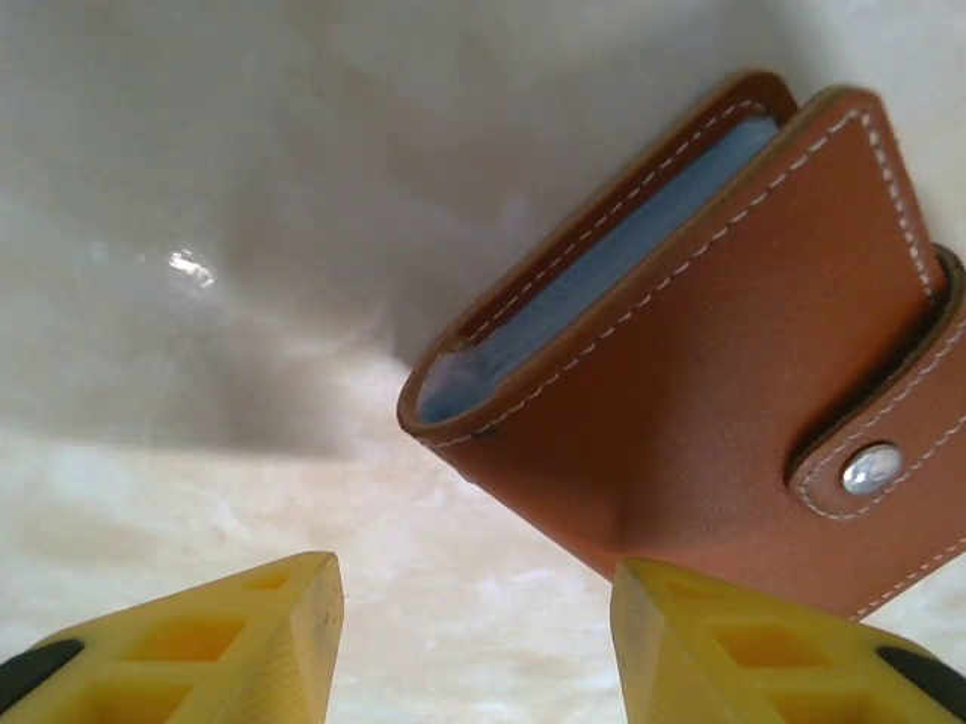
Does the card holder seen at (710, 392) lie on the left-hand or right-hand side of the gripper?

Right

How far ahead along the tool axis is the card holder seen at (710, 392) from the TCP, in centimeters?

0.5 centimeters

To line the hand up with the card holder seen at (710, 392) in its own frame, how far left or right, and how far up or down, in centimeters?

Right 3.3 centimeters, up 3.2 centimeters

